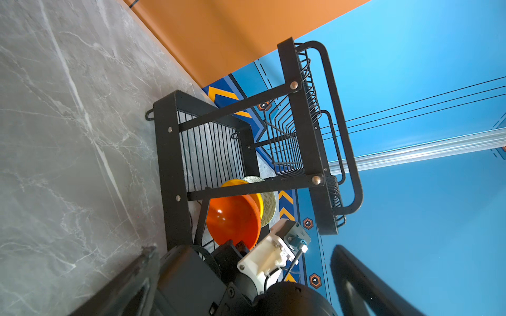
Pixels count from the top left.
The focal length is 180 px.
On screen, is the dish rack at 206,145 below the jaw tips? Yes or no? no
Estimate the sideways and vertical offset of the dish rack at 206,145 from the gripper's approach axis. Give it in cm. left: 9.6cm, down: 8.1cm
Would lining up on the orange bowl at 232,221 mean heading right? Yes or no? no
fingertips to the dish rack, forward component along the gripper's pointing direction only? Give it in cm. 32.0cm
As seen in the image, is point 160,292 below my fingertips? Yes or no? yes
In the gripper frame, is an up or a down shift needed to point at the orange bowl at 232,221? down
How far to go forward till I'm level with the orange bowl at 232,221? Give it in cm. 17.6cm
